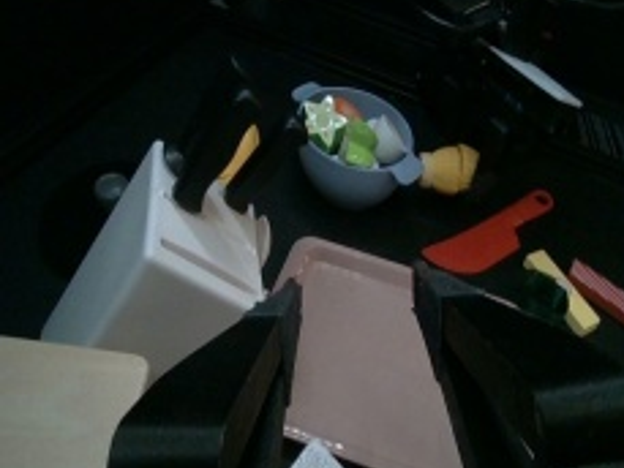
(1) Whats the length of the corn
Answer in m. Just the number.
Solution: 0.055
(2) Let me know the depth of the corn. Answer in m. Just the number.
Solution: 0.465
